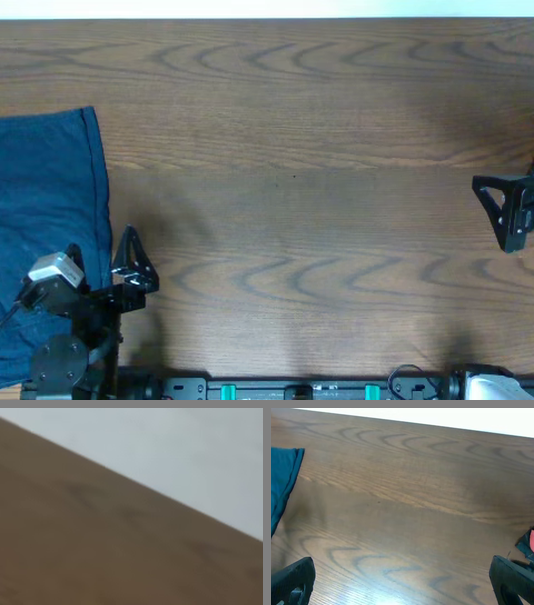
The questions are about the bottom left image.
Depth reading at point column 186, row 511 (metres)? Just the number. 0.701
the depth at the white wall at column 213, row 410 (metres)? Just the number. 0.634
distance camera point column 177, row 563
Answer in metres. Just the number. 0.577
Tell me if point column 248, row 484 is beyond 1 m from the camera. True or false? False.
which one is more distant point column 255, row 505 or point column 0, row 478 point column 255, row 505
